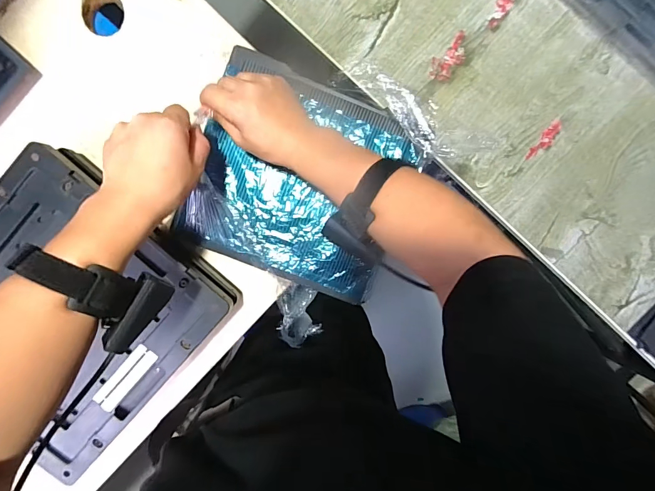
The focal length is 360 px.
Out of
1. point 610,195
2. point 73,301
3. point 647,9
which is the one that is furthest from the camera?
point 610,195

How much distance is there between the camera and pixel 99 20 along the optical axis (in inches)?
17.96

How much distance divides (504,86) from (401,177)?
31.2cm

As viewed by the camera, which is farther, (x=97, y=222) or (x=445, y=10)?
(x=445, y=10)

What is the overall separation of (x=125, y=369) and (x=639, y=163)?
2.389 feet

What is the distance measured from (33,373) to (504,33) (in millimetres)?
635

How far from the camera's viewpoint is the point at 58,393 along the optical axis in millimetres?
254

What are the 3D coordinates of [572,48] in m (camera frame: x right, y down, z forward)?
(0.339, -0.273, 0.500)

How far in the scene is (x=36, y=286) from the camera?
24.6 centimetres

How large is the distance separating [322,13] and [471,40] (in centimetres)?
21.0

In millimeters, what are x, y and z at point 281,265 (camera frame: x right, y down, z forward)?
(-55, 25, 435)

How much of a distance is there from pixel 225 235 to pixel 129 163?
150 millimetres

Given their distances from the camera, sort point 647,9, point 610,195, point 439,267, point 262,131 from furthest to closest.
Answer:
point 610,195
point 647,9
point 262,131
point 439,267

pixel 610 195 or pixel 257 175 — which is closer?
pixel 257 175

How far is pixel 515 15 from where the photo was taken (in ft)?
1.633

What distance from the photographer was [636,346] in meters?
0.547

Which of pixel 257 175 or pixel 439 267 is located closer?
pixel 439 267

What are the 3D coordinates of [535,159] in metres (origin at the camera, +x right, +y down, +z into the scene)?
(0.296, -0.123, 0.514)

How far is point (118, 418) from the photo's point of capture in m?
0.414

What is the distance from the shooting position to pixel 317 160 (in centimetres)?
35.9

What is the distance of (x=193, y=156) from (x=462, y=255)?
9.82 inches

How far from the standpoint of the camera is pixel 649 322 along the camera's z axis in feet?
1.750

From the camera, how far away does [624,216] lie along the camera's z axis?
20.65 inches
